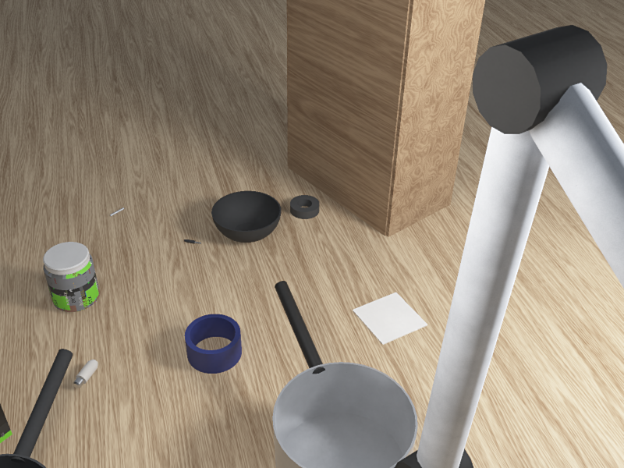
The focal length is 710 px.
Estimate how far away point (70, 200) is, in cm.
157.0
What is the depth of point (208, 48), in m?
2.225
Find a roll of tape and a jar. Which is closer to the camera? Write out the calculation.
Roll of tape: pixel (304, 210), depth ≈ 152.1 cm
Jar: pixel (71, 277), depth ≈ 123.9 cm
Comparison: 123.9 < 152.1
Answer: jar
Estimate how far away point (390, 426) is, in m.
1.082
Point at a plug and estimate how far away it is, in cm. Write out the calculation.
Pixel: (85, 374)
Endpoints: (75, 387), (95, 360)
Size in pixels = sqrt((95 - 75)^2 + (387 - 360)^2) = 34 px
Physical size ≈ 5.4 cm
Distance = focal length * physical size / size in pixels = 710 * 5.4 / 34 = 112.8 cm
